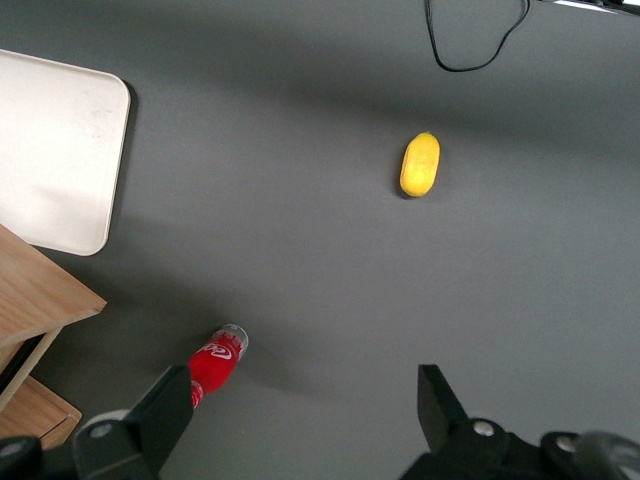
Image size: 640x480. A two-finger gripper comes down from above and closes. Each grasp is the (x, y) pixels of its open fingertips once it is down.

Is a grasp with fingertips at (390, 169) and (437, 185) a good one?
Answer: Yes

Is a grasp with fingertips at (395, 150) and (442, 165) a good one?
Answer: Yes

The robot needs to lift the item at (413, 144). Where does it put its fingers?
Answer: [[395, 160], [439, 170]]

